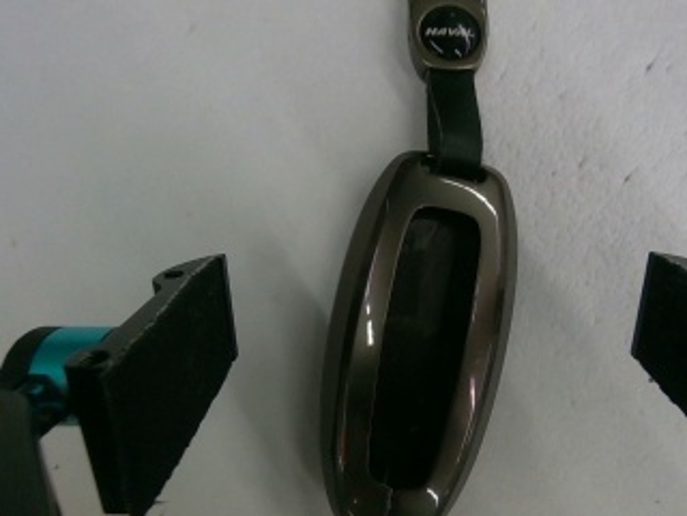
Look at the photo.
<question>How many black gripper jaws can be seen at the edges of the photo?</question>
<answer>There are two black gripper jaws.</answer>
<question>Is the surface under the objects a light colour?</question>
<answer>Yes, the surface is light.</answer>
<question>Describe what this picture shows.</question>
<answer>A glossy dark metallic key fob case with a black strap lies on a pale surface between the black jaws of a gripper.</answer>
<question>Is the surface at (424, 454) nearer the camera than the surface at (138, 211) is?</question>
<answer>yep</answer>
<question>Estimate depth: the dark metallic key fob located at (417, 355). Answer in a sentence.</question>
<answer>The z-distance from the camera to the dark metallic key fob located at (417, 355) is 10.7 cm.</answer>
<question>Estimate how far from the lens the round badge located at (447, 33) is. Answer in a sentence.</question>
<answer>The range from the camera to the round badge located at (447, 33) is 11.7 cm.</answer>
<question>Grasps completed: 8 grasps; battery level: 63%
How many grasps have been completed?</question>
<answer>8 grasps have been completed.</answer>
